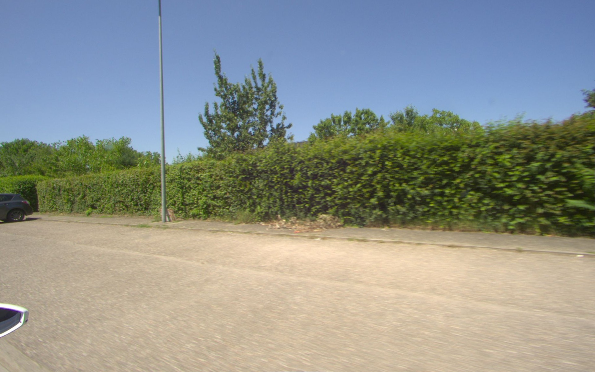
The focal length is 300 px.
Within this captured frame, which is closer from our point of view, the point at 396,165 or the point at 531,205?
the point at 531,205

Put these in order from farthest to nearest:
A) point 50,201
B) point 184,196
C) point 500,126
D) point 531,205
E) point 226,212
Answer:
point 50,201 > point 184,196 > point 226,212 > point 500,126 > point 531,205

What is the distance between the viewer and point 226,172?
1083cm

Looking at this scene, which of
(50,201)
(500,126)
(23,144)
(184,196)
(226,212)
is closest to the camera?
(500,126)

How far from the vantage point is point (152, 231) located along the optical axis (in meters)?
10.1

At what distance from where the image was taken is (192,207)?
11957 millimetres

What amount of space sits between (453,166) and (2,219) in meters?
19.8

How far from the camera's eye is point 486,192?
6891 millimetres

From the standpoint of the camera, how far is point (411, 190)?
750 centimetres

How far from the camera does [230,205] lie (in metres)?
10.8

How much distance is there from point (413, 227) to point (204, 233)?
5.94 meters

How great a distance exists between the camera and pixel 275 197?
9.77 metres

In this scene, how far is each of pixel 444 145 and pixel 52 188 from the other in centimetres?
2214

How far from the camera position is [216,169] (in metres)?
11.1

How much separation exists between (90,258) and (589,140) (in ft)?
34.6

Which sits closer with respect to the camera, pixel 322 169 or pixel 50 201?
pixel 322 169

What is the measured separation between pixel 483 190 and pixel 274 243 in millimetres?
4876

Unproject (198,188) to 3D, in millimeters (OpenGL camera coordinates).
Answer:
(-3781, 102, -11580)

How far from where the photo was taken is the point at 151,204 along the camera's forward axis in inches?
531

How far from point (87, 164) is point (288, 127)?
44.4ft

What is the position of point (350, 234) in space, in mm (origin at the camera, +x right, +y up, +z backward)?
(1302, -1015, -7519)

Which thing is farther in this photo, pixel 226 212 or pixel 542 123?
pixel 226 212

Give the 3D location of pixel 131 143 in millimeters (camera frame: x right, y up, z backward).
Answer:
(-10575, 2936, -19295)
